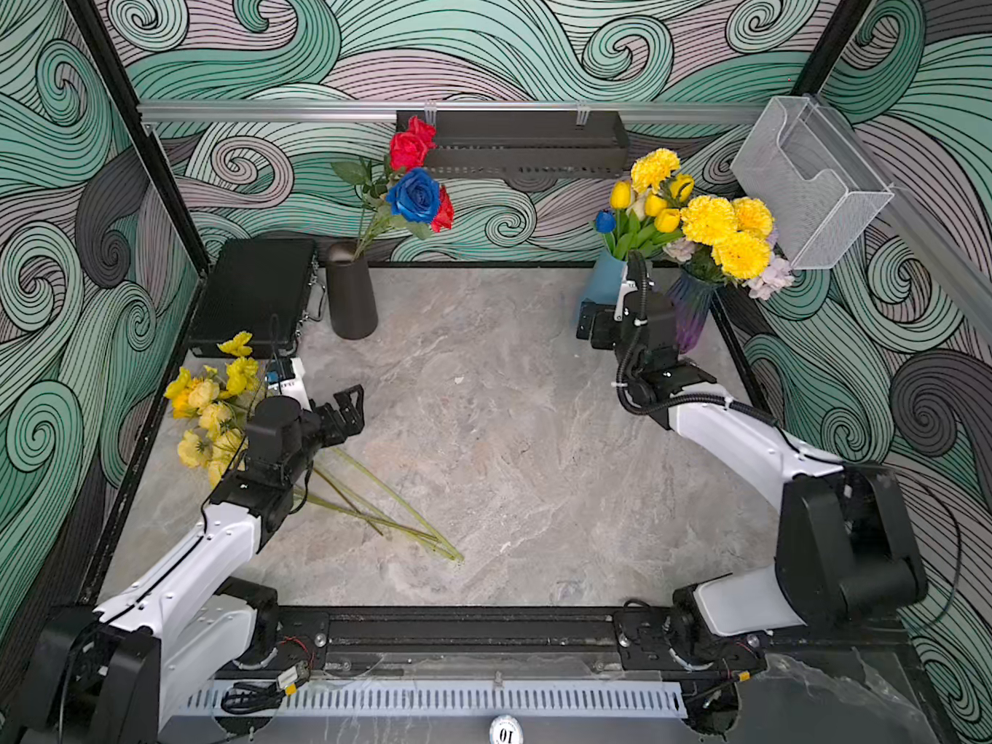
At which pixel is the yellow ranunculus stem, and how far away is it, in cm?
(240, 372), 96.9 cm
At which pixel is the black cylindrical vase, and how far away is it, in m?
(349, 275), 0.989 m
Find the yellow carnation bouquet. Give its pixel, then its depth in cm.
(725, 240), 77.5 cm
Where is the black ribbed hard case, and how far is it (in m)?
(257, 278), 1.188 m
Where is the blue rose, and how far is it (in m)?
(416, 197), 0.705 m
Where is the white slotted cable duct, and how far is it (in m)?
(660, 699), 0.711 m
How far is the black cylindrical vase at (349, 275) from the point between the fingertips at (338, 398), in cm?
24.2
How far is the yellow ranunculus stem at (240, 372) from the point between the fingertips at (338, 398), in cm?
22.5
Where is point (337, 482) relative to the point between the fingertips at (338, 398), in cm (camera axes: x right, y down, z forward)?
-0.7, 15.0, 3.6
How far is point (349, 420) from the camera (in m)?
0.773
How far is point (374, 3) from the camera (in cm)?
85.2
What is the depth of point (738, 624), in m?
0.583
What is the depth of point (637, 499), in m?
0.888
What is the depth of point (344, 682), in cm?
72.0
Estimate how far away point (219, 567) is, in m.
0.543
